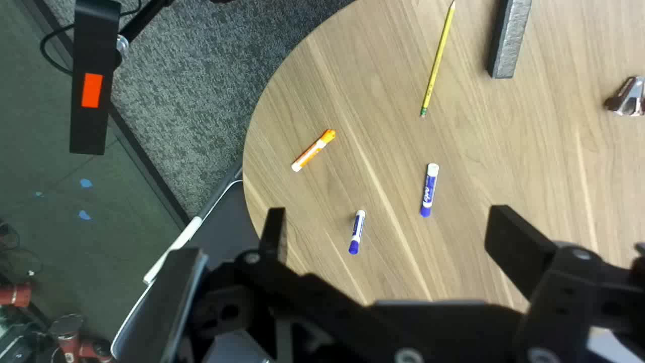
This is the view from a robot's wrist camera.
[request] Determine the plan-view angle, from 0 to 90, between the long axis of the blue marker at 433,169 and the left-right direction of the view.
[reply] 89 deg.
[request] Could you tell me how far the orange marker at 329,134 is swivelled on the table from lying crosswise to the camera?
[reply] 49 deg.
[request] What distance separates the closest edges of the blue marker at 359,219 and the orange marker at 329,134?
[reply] 150 mm.
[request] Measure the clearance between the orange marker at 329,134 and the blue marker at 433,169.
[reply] 186 mm.
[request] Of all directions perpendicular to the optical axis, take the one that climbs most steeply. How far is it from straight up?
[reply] 54 deg.
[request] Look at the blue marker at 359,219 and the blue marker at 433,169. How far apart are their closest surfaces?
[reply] 111 mm.
